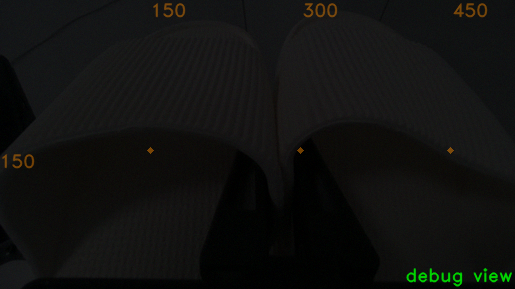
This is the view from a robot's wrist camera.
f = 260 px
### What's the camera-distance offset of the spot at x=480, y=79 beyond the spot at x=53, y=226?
around 0.233 m

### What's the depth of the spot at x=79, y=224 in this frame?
around 0.117 m

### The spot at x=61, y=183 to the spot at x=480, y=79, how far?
around 0.456 m

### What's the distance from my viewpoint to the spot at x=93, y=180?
around 0.123 m

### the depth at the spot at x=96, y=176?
around 0.124 m

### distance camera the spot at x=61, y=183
around 0.113 m

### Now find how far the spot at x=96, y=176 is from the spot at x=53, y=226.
around 0.026 m

